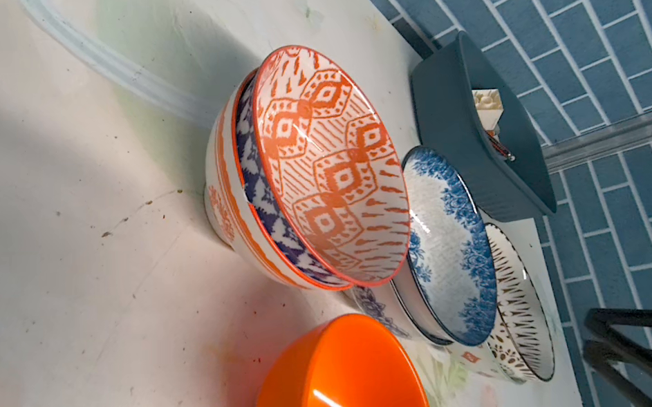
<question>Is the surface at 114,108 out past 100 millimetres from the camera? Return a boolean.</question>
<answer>True</answer>
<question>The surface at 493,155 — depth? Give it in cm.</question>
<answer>54.9 centimetres</answer>
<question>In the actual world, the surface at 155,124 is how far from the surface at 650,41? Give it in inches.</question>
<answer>30.2 inches</answer>
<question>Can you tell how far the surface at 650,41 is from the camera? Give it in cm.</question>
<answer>75.9 centimetres</answer>
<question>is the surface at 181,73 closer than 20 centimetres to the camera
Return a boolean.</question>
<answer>False</answer>
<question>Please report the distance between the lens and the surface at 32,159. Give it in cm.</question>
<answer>17.7 centimetres</answer>
